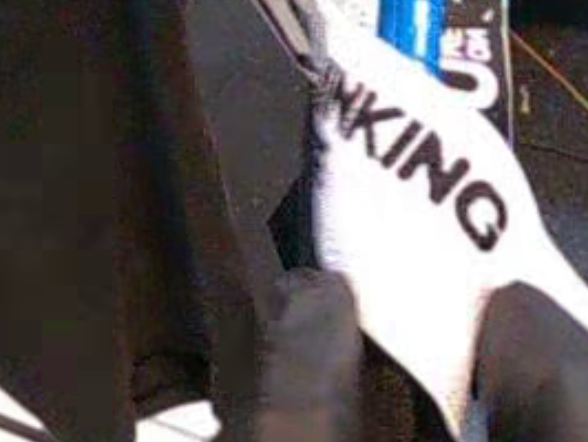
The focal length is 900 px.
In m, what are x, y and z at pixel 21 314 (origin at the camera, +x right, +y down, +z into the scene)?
(-0.141, 0.048, 0.466)

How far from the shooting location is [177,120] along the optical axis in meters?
0.435

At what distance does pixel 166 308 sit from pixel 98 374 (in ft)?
0.174

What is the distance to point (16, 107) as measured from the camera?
40.5 centimetres

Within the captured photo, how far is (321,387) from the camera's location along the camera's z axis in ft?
0.250

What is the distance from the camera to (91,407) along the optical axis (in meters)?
0.515

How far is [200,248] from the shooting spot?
0.486 metres

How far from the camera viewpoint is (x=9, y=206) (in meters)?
0.432

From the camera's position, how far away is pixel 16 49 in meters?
0.391

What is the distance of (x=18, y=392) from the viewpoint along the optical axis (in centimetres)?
49.8

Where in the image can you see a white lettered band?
[425,182]

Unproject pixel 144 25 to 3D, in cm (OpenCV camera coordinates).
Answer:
(-6.7, -8.8, 40.0)
